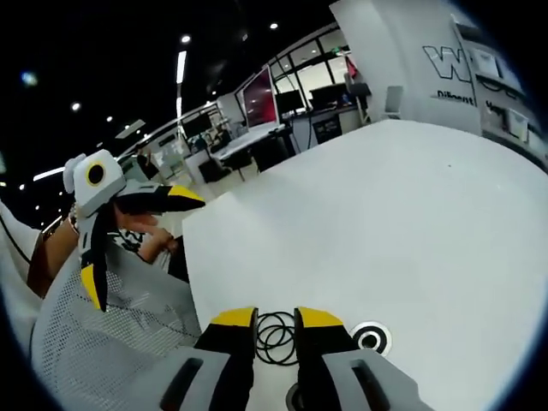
The depth of pixel (414, 113) is 112.3 cm.
When pixel (314, 63) and pixel (384, 140) are compared by camera distance, the farther is pixel (314, 63).
Along the camera's viewing axis, pixel (150, 211) is 19.6 cm out.
The real-world distance between pixel (414, 113) and pixel (377, 227) is approximately 177.5 cm.
The vector from pixel (358, 209) to pixel (384, 140) has a length of 38.9 cm.
The picture puts pixel (358, 209) at a depth of 27.4 cm.
The direct distance between pixel (150, 211) and pixel (312, 259) works out to 22.3 cm.
Pixel (312, 259) has a depth from the camera of 23.0 cm.
